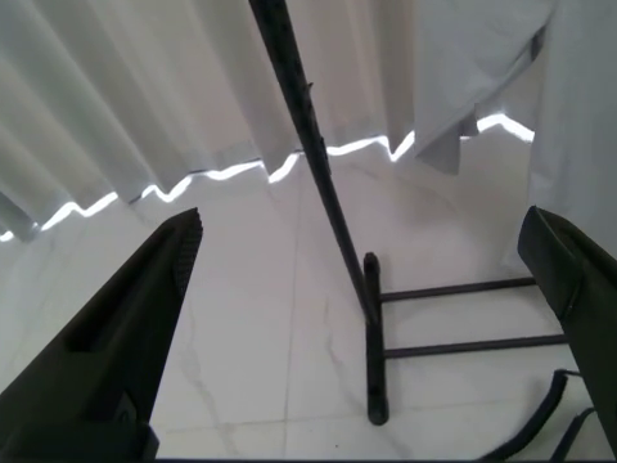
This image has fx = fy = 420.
pixel x=337, y=98 z distance from camera: 1191 mm
pixel x=282, y=274 camera range: 1045 mm
pixel x=531, y=435 distance from lens: 681 mm
pixel x=318, y=360 camera distance: 878 mm
which farther pixel x=588, y=198 vs pixel x=498, y=217: Pixel x=498, y=217
camera-to-pixel x=136, y=67 distance: 1115 mm
3D dist pixel x=136, y=67 to pixel x=282, y=274: 665 mm
